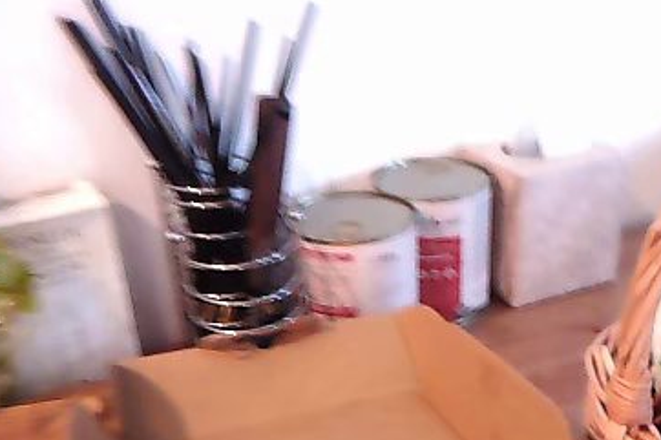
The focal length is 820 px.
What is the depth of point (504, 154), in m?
0.732
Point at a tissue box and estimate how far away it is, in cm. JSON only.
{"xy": [559, 205], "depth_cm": 70.9}
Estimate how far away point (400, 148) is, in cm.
73.9
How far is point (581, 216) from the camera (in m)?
0.724
